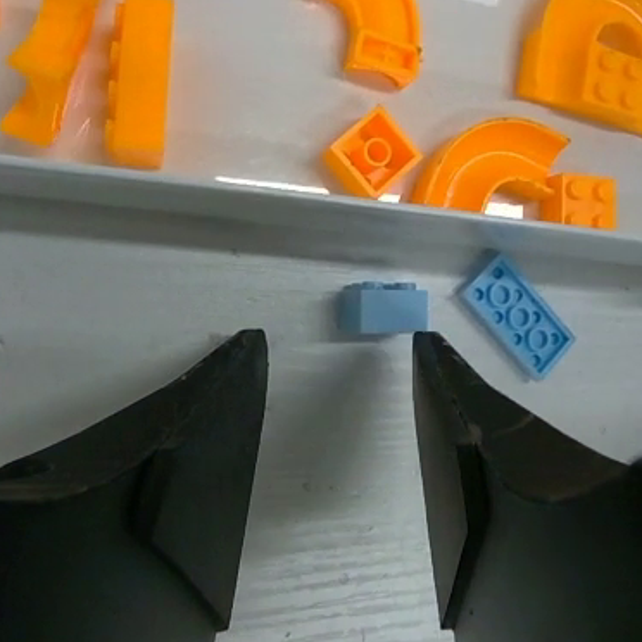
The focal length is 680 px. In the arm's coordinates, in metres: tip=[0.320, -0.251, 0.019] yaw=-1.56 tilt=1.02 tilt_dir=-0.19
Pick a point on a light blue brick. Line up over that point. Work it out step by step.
Light blue brick: pixel (383, 308)
Going straight down, the gripper lands at: (334, 345)
Error right in the picture ~ 0.007 m
Error up in the picture ~ 0.008 m
Picture right, in the arm's axes = (cos(yaw), sin(yaw)) = (cos(-1.56), sin(-1.56)) = (0.011, -1.000)
Picture up, in the arm's axes = (-sin(yaw), cos(yaw)) = (1.000, 0.011)
Move = error right * picture right + error up * picture up = 0.007 * (0.011, -1.000) + 0.008 * (1.000, 0.011) = (0.008, -0.007) m
Goal = tip + move = (0.320, -0.251) + (0.008, -0.007) = (0.328, -0.258) m
Distance to move = sqrt(0.008**2 + (-0.007)**2) = 0.011 m
Lined up to begin with (within 0.02 m)? 0.011 < 0.02, so yes
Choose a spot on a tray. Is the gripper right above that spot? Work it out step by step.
Tray: pixel (164, 187)
Going straight down, the gripper lands at: (334, 345)
Error right in the picture ~ -0.040 m
Error up in the picture ~ 0.028 m
Picture right, in the arm's axes = (cos(yaw), sin(yaw)) = (cos(-1.56), sin(-1.56)) = (0.011, -1.000)
Picture up, in the arm's axes = (-sin(yaw), cos(yaw)) = (1.000, 0.011)
Move = error right * picture right + error up * picture up = -0.040 * (0.011, -1.000) + 0.028 * (1.000, 0.011) = (0.028, 0.040) m
Goal = tip + move = (0.320, -0.251) + (0.028, 0.040) = (0.348, -0.211) m
Distance to move = sqrt(0.028**2 + 0.040**2) = 0.049 m
Lined up (within 0.02 m)? 0.049 >= 0.02, so no
